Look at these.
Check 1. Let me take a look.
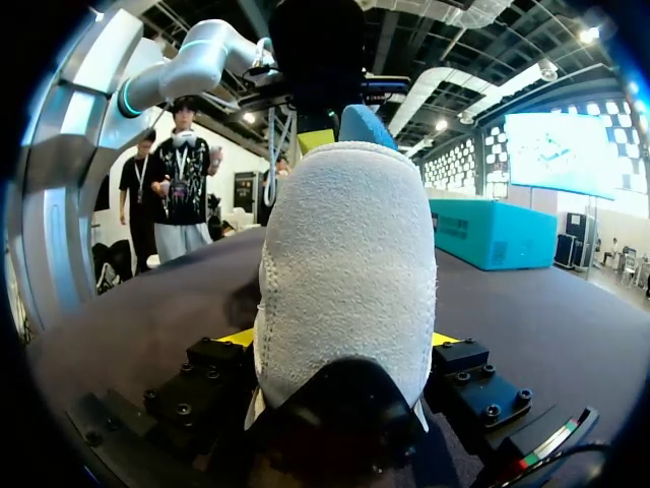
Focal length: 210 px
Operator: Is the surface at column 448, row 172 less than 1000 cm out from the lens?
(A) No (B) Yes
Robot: B
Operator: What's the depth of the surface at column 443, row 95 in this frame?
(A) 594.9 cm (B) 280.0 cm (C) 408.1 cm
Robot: C
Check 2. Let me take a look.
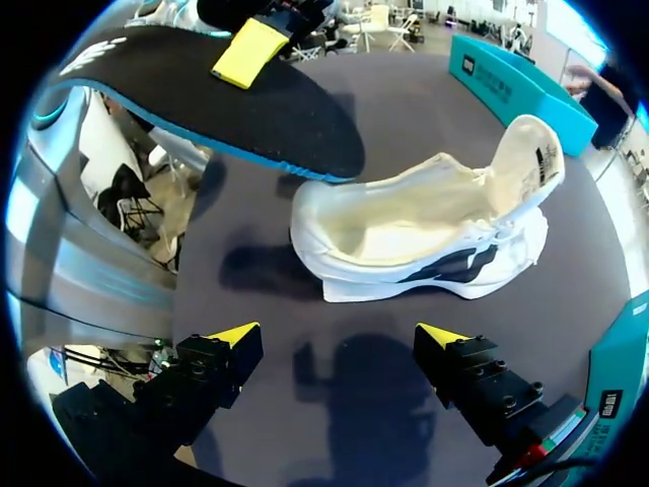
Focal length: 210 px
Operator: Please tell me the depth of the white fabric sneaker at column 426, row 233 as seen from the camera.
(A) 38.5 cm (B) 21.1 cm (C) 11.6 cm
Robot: B
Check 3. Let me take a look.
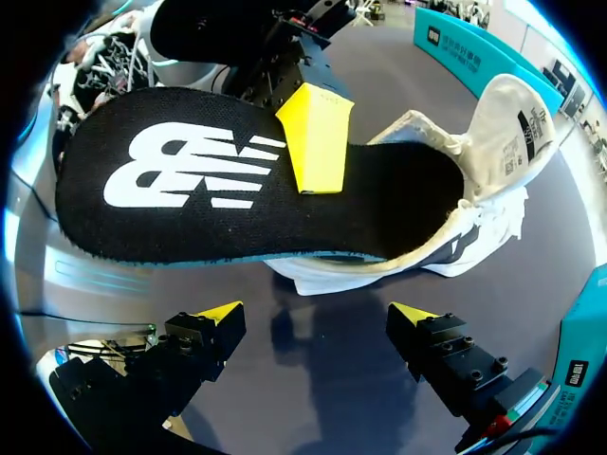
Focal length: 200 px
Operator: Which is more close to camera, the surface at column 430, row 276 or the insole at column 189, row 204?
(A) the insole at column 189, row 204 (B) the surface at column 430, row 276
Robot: A
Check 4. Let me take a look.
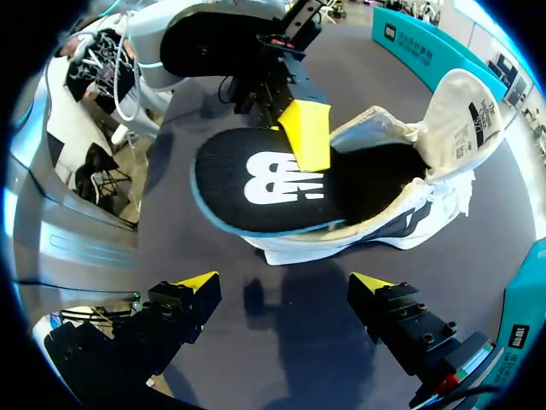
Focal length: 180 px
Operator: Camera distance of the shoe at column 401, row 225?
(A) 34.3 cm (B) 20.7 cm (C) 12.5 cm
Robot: C
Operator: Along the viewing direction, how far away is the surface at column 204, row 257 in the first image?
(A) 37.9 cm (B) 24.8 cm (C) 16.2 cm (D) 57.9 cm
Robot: A
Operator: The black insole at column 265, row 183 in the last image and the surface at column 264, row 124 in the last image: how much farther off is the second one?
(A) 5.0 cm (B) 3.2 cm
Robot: B
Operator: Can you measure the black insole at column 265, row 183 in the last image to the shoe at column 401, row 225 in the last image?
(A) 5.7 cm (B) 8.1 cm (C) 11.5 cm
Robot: C
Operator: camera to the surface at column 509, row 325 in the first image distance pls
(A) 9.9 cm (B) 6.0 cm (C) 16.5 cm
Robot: C
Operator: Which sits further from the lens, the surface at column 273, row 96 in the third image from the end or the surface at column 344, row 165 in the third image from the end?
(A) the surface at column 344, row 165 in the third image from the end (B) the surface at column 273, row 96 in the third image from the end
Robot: A
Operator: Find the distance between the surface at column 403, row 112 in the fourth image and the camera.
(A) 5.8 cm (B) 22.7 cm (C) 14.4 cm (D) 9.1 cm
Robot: B
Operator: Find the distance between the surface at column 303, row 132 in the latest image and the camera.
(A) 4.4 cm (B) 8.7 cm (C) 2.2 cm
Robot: B
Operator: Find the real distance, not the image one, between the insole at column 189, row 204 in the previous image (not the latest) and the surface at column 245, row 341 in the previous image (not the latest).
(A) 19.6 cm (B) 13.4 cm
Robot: A
